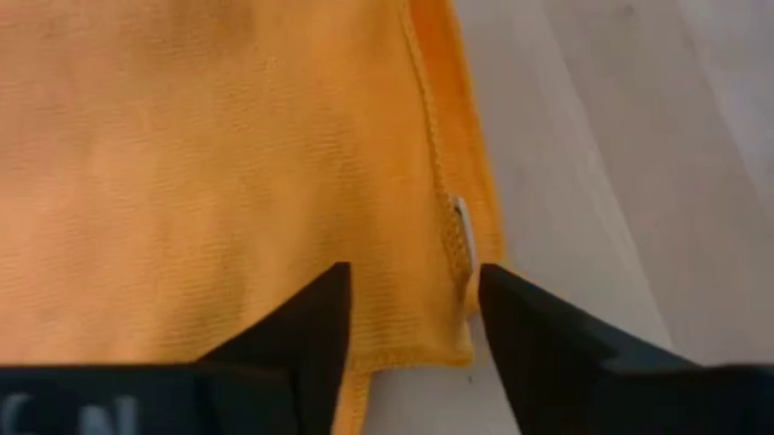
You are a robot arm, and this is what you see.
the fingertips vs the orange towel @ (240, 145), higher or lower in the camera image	lower
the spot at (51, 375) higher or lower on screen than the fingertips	lower
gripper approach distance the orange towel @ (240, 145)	47 mm
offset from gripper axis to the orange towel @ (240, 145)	left: 63 mm; up: 30 mm
